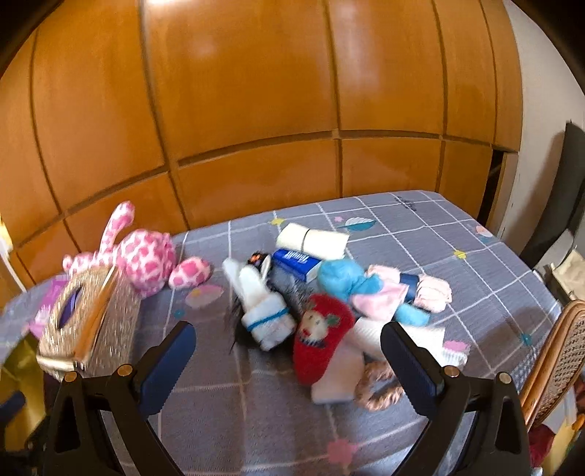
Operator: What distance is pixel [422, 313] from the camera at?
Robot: The estimated depth of pixel [422, 313] from the camera is 22.2 cm.
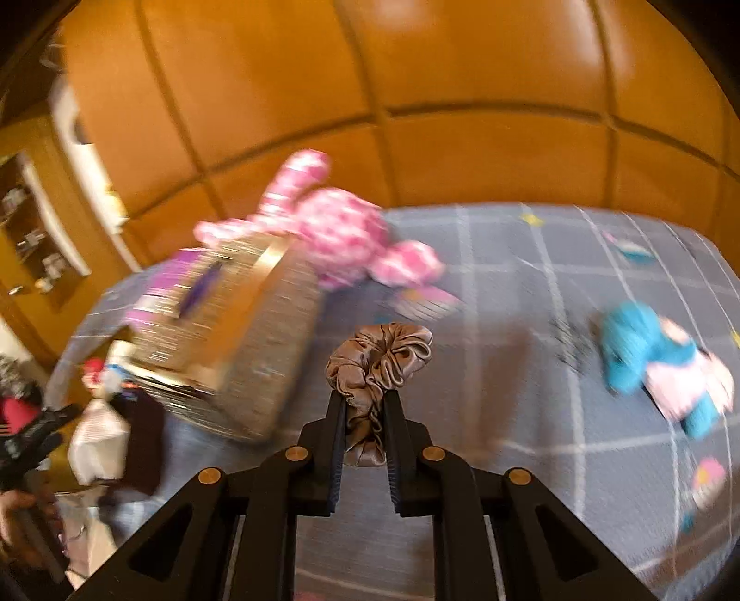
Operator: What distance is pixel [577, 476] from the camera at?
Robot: The estimated depth of pixel [577, 476] from the camera is 13.4 cm.
